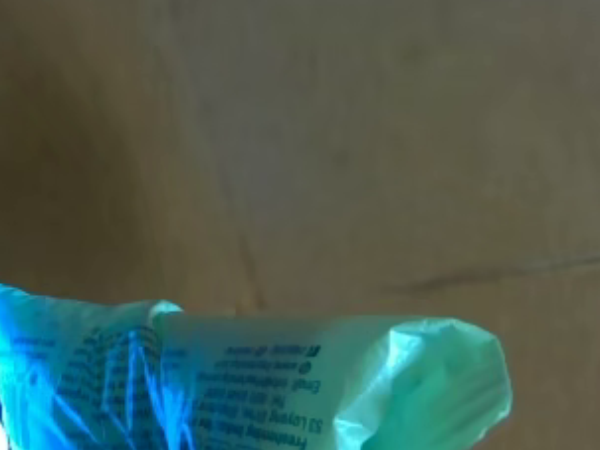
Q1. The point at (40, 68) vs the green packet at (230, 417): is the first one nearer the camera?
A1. No.

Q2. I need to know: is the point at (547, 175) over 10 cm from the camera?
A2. Yes.

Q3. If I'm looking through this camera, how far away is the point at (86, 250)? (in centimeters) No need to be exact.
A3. 23 cm.

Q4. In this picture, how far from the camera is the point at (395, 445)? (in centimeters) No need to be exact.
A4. 8 cm.

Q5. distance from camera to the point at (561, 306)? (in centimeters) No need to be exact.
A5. 19 cm.

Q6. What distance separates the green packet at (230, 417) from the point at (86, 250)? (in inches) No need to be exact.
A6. 6 in.

